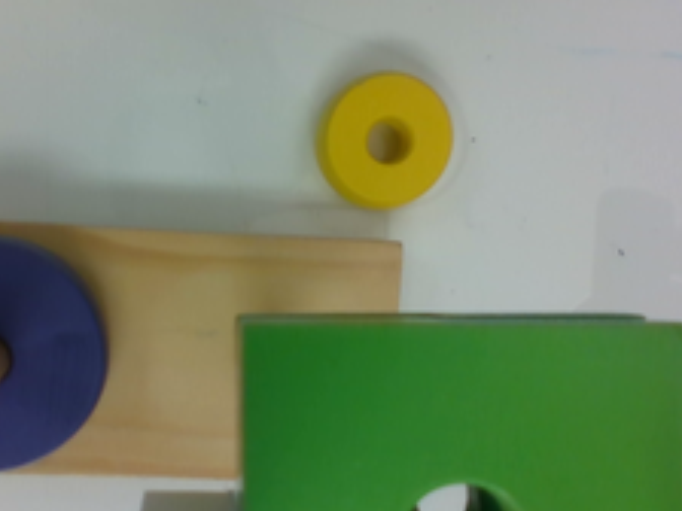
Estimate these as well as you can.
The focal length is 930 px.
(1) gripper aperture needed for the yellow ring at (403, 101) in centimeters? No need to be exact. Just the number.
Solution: 4
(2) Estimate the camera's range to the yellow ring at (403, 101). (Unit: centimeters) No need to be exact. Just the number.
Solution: 32
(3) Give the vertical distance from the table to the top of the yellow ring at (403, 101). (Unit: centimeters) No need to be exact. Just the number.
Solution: 2
